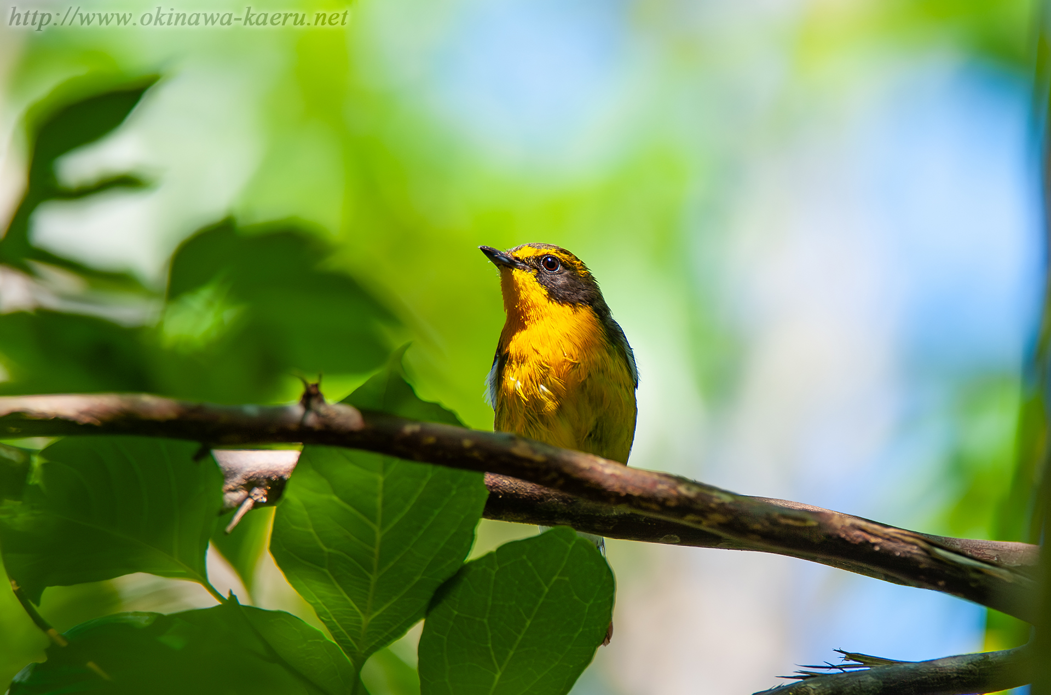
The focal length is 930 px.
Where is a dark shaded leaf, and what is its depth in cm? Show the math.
Pixel: (375, 529)
Edges: (344, 649), (398, 354)
Size in the image = √((398 - 344)² + (649 - 354)²) = 300 px
Physical size ≈ 7.4 cm
Depth = focal length × physical size / size in the image = 930 × 7.4 / 300 = 22.9 cm
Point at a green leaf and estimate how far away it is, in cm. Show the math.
Pixel: (194, 655)
Edges: (13, 681), (341, 655)
Size in the image = √((341 - 13)² + (681 - 655)²) = 329 px
Physical size ≈ 7.6 cm
Depth = focal length × physical size / size in the image = 930 × 7.6 / 329 = 21.5 cm
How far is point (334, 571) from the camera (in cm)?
22.9
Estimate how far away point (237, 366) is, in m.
0.250
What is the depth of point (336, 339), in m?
0.259
